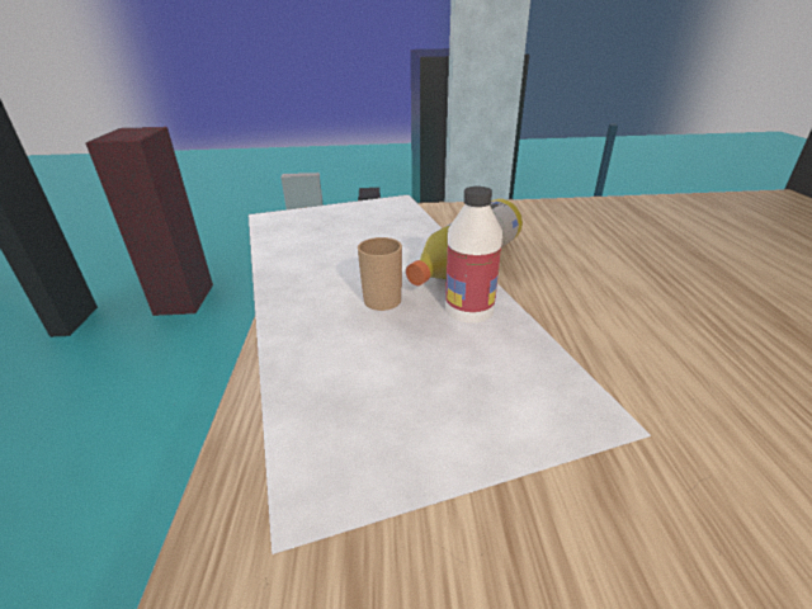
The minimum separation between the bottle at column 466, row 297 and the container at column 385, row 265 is 0.06 m.
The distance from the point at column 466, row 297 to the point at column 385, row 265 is 0.10 m.
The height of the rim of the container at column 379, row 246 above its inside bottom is 0.07 m.
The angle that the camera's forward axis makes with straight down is 57 deg.
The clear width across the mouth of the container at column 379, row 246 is 0.05 m.
